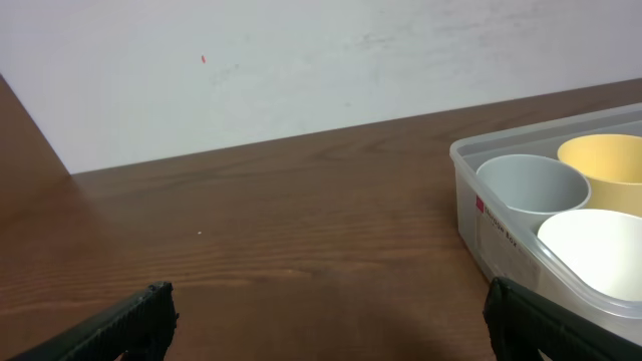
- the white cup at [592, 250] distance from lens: 18.3 centimetres.
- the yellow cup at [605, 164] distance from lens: 27.1 centimetres.
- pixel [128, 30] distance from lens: 50.6 centimetres.
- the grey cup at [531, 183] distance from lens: 27.0 centimetres.
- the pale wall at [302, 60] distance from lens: 52.8 centimetres.
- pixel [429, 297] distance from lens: 27.9 centimetres.
